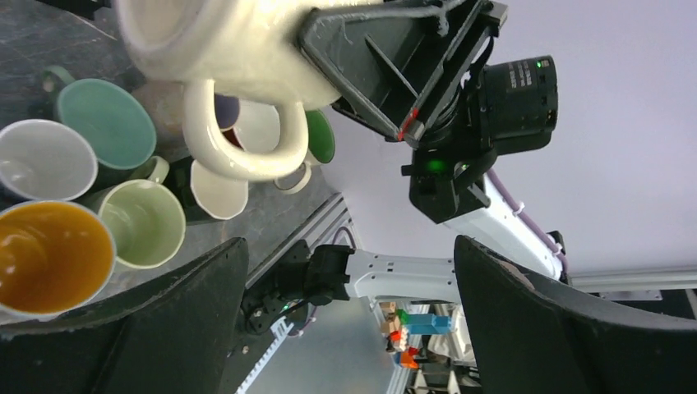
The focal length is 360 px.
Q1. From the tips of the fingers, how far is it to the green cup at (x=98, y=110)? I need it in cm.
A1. 38.1

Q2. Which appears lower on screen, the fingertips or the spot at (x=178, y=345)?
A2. the spot at (x=178, y=345)

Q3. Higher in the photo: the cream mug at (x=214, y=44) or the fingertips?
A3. the cream mug at (x=214, y=44)

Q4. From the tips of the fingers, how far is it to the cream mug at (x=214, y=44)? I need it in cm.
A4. 9.0

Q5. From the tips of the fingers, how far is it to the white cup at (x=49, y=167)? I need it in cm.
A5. 31.4

